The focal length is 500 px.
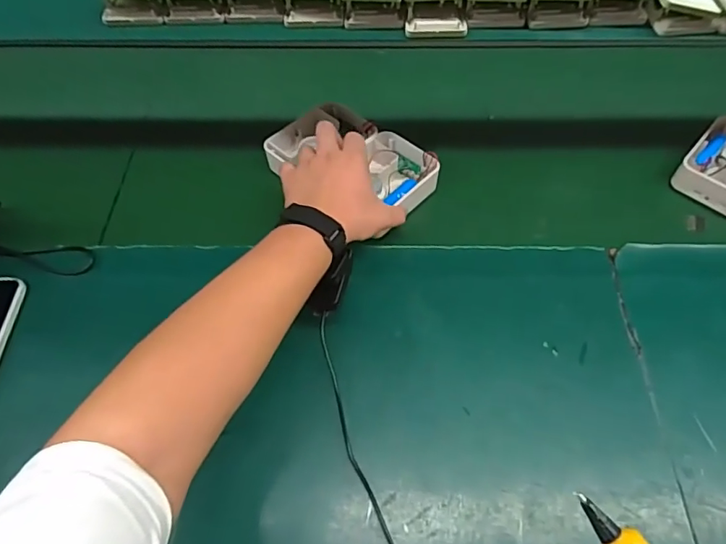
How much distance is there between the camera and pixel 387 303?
553mm

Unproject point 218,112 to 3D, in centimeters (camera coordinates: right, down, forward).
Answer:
(-37.3, -41.3, 128.5)

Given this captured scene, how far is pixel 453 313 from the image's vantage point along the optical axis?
0.547 m

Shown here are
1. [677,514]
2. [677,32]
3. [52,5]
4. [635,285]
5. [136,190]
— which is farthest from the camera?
[52,5]

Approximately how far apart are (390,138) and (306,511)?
0.442 m

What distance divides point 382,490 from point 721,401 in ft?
1.107

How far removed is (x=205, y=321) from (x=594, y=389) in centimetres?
37.3

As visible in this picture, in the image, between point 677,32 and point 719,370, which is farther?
point 677,32

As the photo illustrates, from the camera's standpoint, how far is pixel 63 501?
0.880 feet

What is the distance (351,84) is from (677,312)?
41.44 inches

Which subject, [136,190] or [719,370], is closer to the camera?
[719,370]

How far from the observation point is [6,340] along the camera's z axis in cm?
53.7

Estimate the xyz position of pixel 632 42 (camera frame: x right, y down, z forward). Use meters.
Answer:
(0.448, -0.382, 0.803)

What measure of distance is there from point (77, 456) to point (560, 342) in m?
0.433

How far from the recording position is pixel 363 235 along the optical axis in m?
0.510

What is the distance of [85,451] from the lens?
290 mm

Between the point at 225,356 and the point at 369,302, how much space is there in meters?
0.213

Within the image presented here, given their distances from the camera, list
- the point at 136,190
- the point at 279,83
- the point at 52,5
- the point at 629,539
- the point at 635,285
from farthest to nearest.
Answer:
the point at 279,83
the point at 52,5
the point at 136,190
the point at 635,285
the point at 629,539

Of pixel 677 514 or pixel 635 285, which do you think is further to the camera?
pixel 635 285

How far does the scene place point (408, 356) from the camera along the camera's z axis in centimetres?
52.0

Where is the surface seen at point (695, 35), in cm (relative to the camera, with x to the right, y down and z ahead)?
(55.2, -39.3, 79.6)

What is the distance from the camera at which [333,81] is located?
1339 millimetres

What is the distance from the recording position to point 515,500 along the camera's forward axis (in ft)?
1.465
